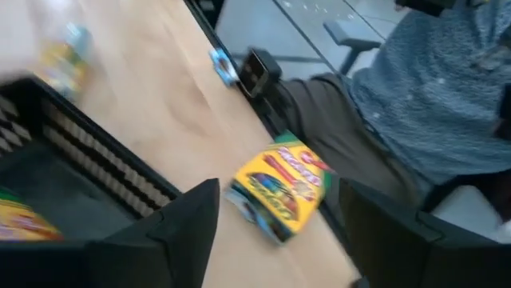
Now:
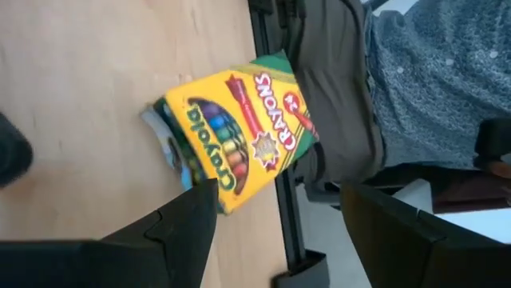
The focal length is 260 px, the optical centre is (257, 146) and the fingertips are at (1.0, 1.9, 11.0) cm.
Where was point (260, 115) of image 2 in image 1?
[290, 170]
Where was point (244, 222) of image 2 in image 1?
[309, 239]
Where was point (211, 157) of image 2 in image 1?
[271, 203]
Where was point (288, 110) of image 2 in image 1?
[306, 162]
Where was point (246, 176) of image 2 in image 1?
[298, 208]
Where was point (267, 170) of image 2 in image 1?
[309, 200]
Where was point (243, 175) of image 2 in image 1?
[295, 208]
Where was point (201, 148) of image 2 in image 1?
[264, 199]
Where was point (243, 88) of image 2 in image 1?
[273, 159]
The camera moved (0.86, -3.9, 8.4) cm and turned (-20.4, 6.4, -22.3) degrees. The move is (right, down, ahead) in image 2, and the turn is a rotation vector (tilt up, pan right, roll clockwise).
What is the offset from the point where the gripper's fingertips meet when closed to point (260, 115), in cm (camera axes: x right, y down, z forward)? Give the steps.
In image 1: (290, 170)
Lens distortion: small
With the camera's turn undone = (290, 170) rotated by (20.4, -6.4, 22.3) degrees = (268, 84)
Disparity in y = 84 - 115 = -31 px
Pixels from centre = 84 - 146 = -62 px
Depth = (focal length · move down - pixels from centre · move ahead) / disparity = (260 · (-3.9) - (-62) · 8.4) / (-31) = (-1014 - (-520.8)) / (-31) = -493.2 / (-31) = 15.9 cm
Right of the camera = (x - centre x) · depth / focal length = (260 - 257) · 15.9 / 260 = 0.2 cm
Down from the camera = (y - centre y) · depth / focal length = (115 - 146) · 15.9 / 260 = -1.9 cm
From the fingertips = (right, down, depth) - fingertips = (0.2, -1.9, 15.9) - (1.0, 1.9, 11.0) = (-0.8, -3.8, 4.9) cm
Would closing now pinch that exact spot? no
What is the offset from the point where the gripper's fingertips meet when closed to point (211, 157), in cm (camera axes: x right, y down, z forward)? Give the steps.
In image 1: (271, 203)
Lens distortion: small
With the camera's turn undone = (271, 203) rotated by (20.4, -6.4, 22.3) degrees = (238, 107)
Disparity in y = 107 - 157 = -50 px
Pixels from centre = 107 - 146 = -39 px
Depth = (focal length · move down - pixels from centre · move ahead) / disparity = (260 · (-3.9) - (-39) · 8.4) / (-50) = (-1014 - (-327.6)) / (-50) = -686.4 / (-50) = 13.7 cm
Right of the camera = (x - centre x) · depth / focal length = (211 - 257) · 13.7 / 260 = -2.4 cm
Down from the camera = (y - centre y) · depth / focal length = (157 - 146) · 13.7 / 260 = 0.6 cm
From the fingertips = (right, down, depth) - fingertips = (-2.4, 0.6, 13.7) - (1.0, 1.9, 11.0) = (-3.4, -1.3, 2.7) cm
Would closing now pinch that exact spot? no
